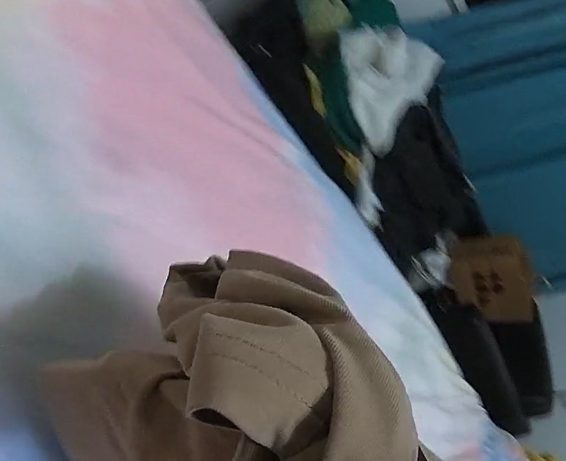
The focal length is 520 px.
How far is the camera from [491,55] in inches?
59.72

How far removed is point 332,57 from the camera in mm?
1223

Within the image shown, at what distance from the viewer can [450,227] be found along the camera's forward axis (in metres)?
1.491

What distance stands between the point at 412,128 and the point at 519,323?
1032 mm

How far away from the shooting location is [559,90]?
5.048 feet

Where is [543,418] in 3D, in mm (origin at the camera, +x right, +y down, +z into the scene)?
(998, 701, 1716)

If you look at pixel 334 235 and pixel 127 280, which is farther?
pixel 334 235

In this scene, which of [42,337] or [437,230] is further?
[437,230]

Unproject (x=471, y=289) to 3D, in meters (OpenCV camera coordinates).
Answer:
(0.714, 0.212, 1.878)

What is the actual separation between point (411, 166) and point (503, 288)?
811mm

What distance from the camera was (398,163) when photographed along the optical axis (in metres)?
1.297

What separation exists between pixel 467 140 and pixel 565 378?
1.021 metres

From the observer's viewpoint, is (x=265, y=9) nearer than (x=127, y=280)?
No

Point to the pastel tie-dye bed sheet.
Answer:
[10,113]

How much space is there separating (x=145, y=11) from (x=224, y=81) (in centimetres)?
12.3

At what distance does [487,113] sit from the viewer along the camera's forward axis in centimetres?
166.9

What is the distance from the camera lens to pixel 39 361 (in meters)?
0.279

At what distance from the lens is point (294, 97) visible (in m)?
1.181

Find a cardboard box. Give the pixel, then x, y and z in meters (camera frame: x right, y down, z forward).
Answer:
(493, 277), at (0.786, 0.161, 1.832)

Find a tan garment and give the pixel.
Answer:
[281,378]
